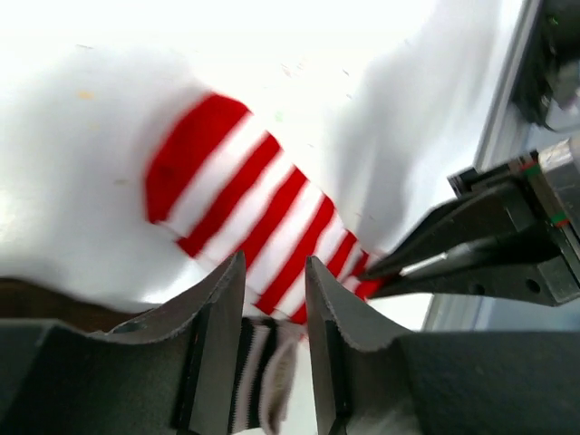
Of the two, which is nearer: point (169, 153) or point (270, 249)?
point (169, 153)

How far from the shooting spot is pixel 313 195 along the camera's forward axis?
0.758 ft

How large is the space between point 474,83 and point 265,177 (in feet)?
0.856

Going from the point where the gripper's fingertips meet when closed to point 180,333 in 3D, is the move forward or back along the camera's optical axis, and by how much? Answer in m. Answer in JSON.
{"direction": "back", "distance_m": 0.081}

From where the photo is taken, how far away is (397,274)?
228 millimetres

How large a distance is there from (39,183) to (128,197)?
3.8 centimetres

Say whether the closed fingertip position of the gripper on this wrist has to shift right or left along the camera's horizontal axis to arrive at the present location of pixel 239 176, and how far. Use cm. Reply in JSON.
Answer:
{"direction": "left", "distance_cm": 2.1}

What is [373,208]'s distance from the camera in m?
0.279

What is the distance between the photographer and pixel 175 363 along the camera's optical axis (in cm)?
6.3

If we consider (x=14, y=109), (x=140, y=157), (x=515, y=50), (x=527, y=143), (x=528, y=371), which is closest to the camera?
(x=528, y=371)

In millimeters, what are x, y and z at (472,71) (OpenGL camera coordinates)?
(178, 144, -341)

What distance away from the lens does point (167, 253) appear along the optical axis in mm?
194

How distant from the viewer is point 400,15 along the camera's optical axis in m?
0.281

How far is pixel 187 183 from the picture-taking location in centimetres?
18.5

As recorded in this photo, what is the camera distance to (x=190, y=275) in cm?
20.2

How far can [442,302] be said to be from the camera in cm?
33.7

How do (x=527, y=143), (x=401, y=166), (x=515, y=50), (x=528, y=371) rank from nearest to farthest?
1. (x=528, y=371)
2. (x=401, y=166)
3. (x=515, y=50)
4. (x=527, y=143)

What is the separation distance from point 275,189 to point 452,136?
20.8 cm

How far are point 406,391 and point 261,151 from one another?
182mm

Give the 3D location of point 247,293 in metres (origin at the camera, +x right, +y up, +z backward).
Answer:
(-0.025, -0.044, -0.214)

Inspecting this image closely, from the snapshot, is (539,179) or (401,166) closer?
(539,179)

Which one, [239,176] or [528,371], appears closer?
[528,371]

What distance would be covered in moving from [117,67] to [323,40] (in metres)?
0.137

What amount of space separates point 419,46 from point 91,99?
0.841 ft

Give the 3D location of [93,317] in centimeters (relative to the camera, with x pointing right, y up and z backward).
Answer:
(-9.7, -4.9, -17.5)

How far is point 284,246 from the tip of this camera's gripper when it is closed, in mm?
69

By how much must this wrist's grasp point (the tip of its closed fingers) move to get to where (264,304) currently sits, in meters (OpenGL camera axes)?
(-0.009, -0.034, -0.069)
